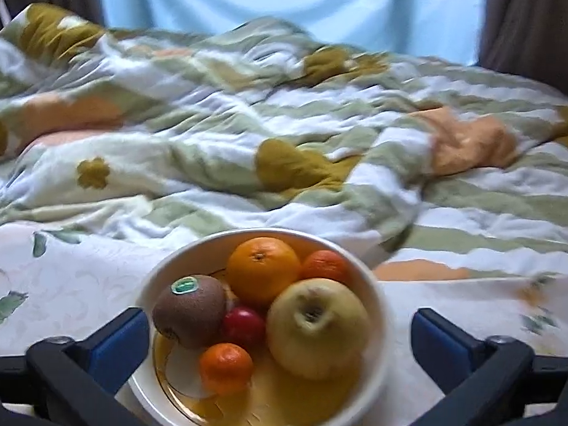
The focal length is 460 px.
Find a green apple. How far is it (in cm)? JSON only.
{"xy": [316, 322], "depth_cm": 28.8}
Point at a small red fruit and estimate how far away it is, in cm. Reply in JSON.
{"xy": [244, 325], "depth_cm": 32.0}
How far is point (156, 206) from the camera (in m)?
0.754
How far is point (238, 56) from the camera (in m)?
1.112
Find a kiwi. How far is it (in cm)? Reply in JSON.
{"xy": [189, 311], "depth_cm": 31.6}
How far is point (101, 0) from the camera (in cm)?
138.5
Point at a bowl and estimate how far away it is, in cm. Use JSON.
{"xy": [207, 256], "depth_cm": 38.3}
